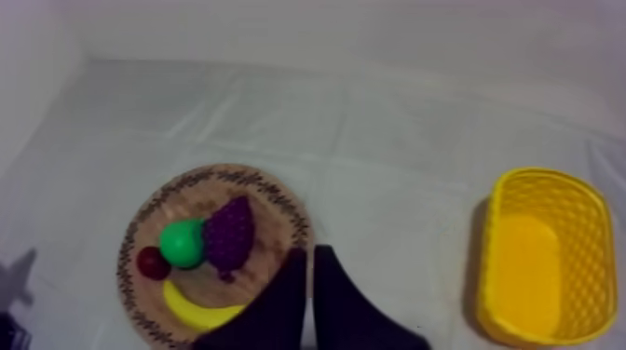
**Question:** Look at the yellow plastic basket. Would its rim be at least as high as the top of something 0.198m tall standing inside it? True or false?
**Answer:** false

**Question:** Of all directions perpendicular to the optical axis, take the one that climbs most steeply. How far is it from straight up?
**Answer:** approx. 57°

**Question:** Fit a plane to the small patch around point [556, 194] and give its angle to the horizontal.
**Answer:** approx. 83°

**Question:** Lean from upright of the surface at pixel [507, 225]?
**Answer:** approx. 81°

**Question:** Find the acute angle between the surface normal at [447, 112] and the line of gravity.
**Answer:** approx. 0°

